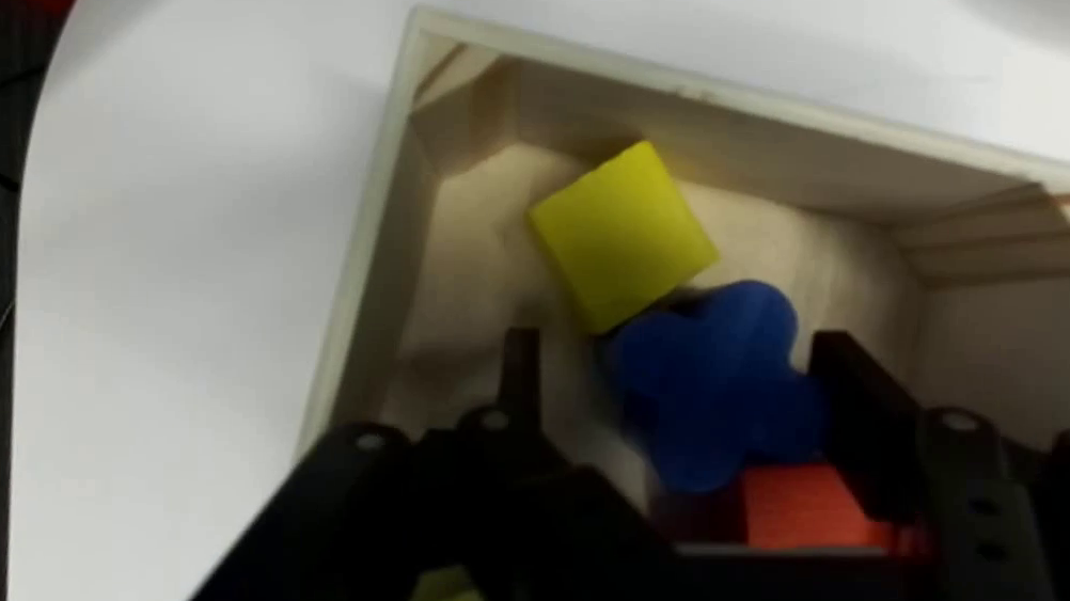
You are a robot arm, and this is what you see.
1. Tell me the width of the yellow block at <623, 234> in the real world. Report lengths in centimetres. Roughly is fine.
Approx. 3 centimetres
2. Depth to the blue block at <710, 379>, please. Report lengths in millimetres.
Approx. 153 millimetres
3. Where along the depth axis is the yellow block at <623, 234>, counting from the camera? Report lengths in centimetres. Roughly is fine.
Approx. 16 centimetres
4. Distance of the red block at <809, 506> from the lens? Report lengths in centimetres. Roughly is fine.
Approx. 15 centimetres
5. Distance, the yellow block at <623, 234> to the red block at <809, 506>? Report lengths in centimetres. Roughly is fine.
Approx. 6 centimetres
